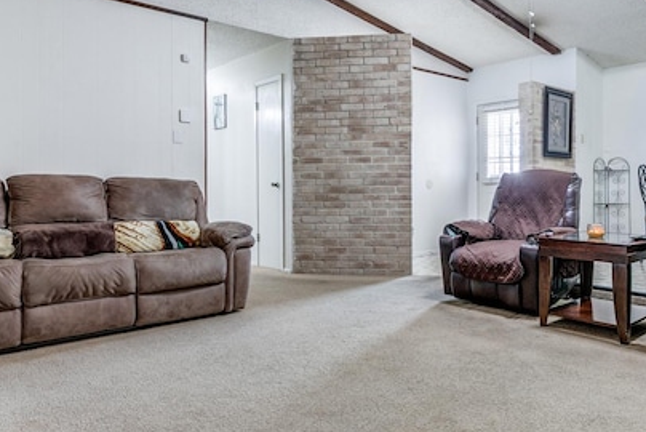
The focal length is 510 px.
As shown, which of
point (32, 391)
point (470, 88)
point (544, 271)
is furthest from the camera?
point (470, 88)

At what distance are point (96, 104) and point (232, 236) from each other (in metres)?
1.71

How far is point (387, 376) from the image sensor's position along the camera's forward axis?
7.88 ft

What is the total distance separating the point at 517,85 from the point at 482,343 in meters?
4.77

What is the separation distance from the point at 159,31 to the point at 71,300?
2.62 metres

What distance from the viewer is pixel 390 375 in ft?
7.95

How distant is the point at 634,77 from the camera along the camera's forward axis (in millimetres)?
6380

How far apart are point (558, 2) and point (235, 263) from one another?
14.1ft

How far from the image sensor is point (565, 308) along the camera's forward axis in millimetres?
3343

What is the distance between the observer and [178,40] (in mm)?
4821

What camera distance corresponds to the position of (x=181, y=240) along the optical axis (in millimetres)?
3912

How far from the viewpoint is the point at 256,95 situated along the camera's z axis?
5974mm

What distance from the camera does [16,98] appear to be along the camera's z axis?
13.4 ft

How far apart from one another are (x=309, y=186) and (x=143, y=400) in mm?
3249

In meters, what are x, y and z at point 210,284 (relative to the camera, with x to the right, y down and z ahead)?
(-0.76, 0.46, 3.66)

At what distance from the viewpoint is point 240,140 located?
246 inches

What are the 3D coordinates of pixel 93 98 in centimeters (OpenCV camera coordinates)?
(-184, -97, 439)

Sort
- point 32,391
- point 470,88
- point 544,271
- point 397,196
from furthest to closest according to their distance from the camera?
1. point 470,88
2. point 397,196
3. point 544,271
4. point 32,391

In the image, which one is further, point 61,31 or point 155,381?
point 61,31

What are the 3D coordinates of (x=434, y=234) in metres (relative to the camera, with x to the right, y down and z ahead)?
(1.51, 0.24, 6.81)

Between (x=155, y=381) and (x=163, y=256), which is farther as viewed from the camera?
(x=163, y=256)

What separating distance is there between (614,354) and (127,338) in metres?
2.76
